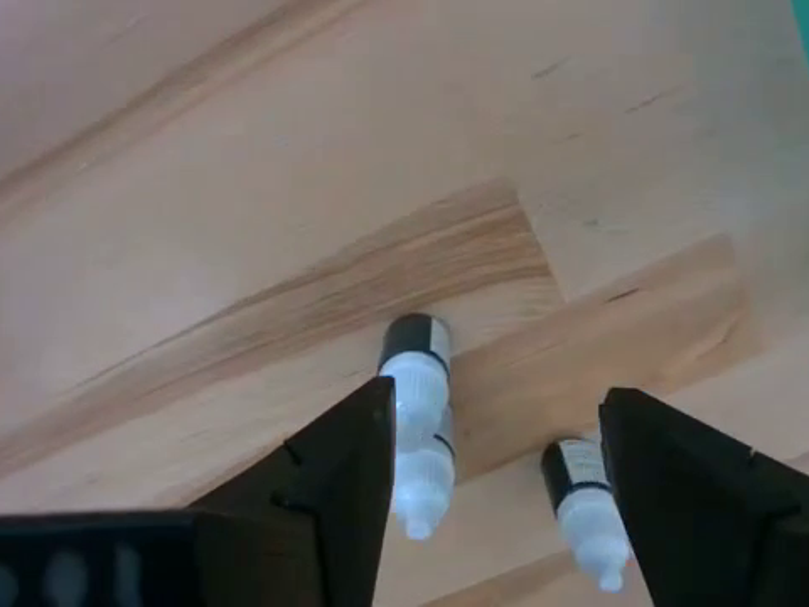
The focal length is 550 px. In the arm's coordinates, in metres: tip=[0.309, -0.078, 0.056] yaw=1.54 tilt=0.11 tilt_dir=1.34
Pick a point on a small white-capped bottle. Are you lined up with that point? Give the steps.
Small white-capped bottle: at (413, 361)
Going straight down, the gripper lands at: (471, 310)
Gap right in the image ≈ -0.017 m
Gap up in the image ≈ -0.002 m
Image right, in the arm's axes = (cos(yaw), sin(yaw)) = (cos(1.54), sin(1.54)) = (0.031, 1.000)
Image up, in the arm's axes = (-sin(yaw), cos(yaw)) = (-1.000, 0.031)
Move = gap right × image right + gap up × image up = -0.017 × (0.031, 1.000) + (-0.002) × (-1.000, 0.031) = (0.001, -0.017) m
Target = tip + move = (0.309, -0.078) + (0.001, -0.017) = (0.310, -0.095) m
Distance to move = √(0.001² + (-0.017)²) = 0.017 m
Lined up (within 0.02 m)? 0.017 < 0.02, so yes
